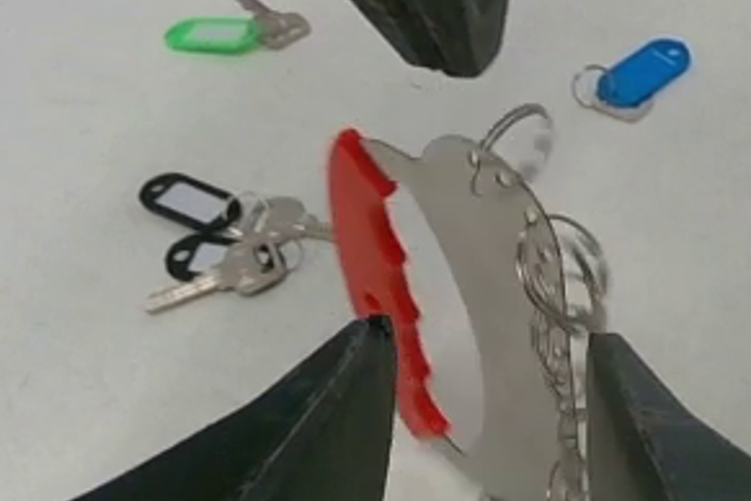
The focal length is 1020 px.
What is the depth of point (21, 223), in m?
0.42
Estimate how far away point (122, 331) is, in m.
0.38
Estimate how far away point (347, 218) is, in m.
0.27
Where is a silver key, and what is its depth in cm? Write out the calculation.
Position in the image: (251, 267)
Edges: (161, 311), (277, 253)
Apparent span = √((277 − 161)² + (311 − 253)²) = 130 px
True span ≈ 4.8 cm
Depth = focal length × true span / apparent span = 1020 × 4.8 / 130 = 37.7 cm
